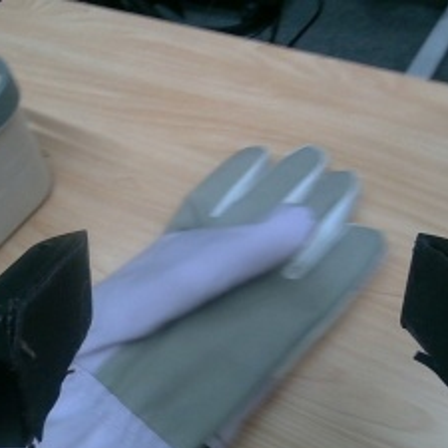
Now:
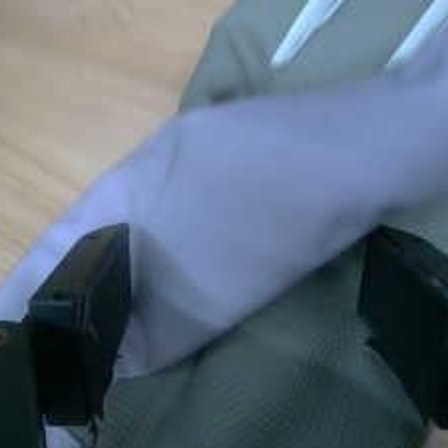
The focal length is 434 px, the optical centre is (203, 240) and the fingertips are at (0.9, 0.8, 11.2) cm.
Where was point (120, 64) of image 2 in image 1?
[134, 208]
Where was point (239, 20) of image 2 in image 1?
[198, 194]
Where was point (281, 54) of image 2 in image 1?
[218, 212]
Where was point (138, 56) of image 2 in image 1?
[144, 205]
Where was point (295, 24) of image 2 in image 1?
[226, 198]
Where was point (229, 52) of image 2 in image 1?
[191, 209]
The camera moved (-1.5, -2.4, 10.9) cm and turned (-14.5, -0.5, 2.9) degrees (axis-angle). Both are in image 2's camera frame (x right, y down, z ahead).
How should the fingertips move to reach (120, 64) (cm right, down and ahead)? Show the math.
Same point in image 1: (134, 208)
Lens distortion: small
Corrected for the turn = (134, 208) rotated by (14.5, 0.5, -2.9) degrees = (130, 97)
Shift in y = 97 − 64 = 33 px
Pixels from centre = 97 − 240 = -143 px
Depth = (focal length × move down − pixels from centre × move ahead) / shift = (434 × (-2.4) − (-143) × 10.9) / 33 = (-1041.6 − (-1558.7)) / 33 = 517.1 / 33 = 15.7 cm
Right of the camera = (x − centre x) × depth / focal length = (120 − 203) × 15.7 / 434 = -3.0 cm
Down from the camera = (y − centre y) × depth / focal length = (64 − 240) × 15.7 / 434 = -6.4 cm
From the fingertips = (right, down, depth) − fingertips = (-3.0, -6.4, 15.7) − (0.9, 0.8, 11.2) = (-3.9, -7.2, 4.5) cm
If I closed now, would that point be between the fingertips? no
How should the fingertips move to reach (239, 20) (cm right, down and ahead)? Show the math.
Same point in image 1: (198, 194)
Lens distortion: small
Corrected for the turn = (198, 194) rotated by (14.5, 0.5, -2.9) degrees = (196, 78)
Shift in y = 78 − 20 = 58 px
Pixels from centre = 78 − 240 = -162 px
Depth = (focal length × move down − pixels from centre × move ahead) / shift = (434 × (-2.4) − (-162) × 10.9) / 58 = (-1041.6 − (-1765.8)) / 58 = 724.2 / 58 = 12.5 cm
Right of the camera = (x − centre x) × depth / focal length = (239 − 203) × 12.5 / 434 = 1.0 cm
Down from the camera = (y − centre y) × depth / focal length = (20 − 240) × 12.5 / 434 = -6.3 cm
From the fingertips = (right, down, depth) − fingertips = (1.0, -6.3, 12.5) − (0.9, 0.8, 11.2) = (0.1, -7.1, 1.3) cm
If I closed now, would that point be between the fingertips? no
